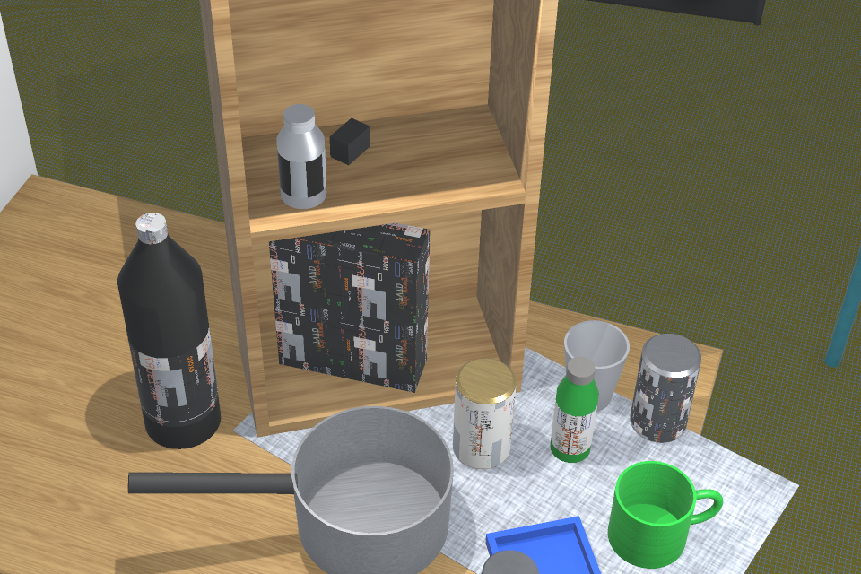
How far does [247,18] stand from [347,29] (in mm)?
105

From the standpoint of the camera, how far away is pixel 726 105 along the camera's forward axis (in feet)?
10.200

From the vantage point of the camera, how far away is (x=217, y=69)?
1290mm

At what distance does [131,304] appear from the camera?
4.880 feet

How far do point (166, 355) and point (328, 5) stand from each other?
0.407 metres

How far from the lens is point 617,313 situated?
2665 mm

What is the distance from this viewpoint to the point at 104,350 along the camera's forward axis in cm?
174.9

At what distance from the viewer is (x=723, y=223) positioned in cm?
284.3

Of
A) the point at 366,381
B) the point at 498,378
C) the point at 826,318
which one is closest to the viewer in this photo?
the point at 498,378

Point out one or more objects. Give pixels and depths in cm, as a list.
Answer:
- can (665, 387): 159.0 cm

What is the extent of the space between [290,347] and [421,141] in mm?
313

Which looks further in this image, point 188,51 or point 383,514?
point 188,51

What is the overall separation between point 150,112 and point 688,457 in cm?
175.9

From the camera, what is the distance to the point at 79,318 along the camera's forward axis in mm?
1785

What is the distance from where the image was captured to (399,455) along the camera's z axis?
161.6 centimetres

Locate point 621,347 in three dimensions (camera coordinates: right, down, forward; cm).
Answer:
(22.1, 7.0, 166.5)

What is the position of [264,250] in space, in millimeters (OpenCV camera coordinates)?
(-192, -42, 1662)

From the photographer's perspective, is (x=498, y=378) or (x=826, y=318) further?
(x=826, y=318)
